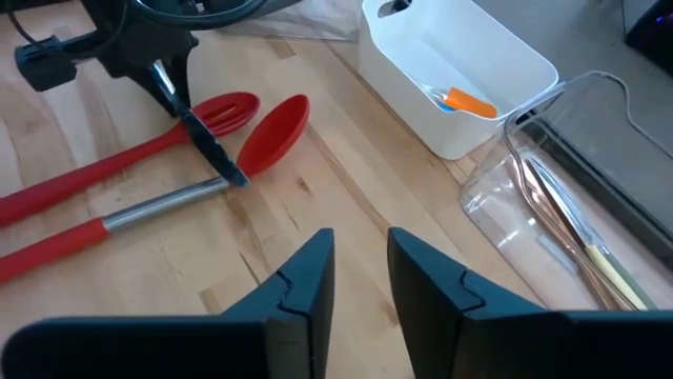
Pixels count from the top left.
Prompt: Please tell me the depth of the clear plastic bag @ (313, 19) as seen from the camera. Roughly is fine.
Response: Around 46 cm.

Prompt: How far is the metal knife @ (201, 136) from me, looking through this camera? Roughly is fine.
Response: Around 32 cm.

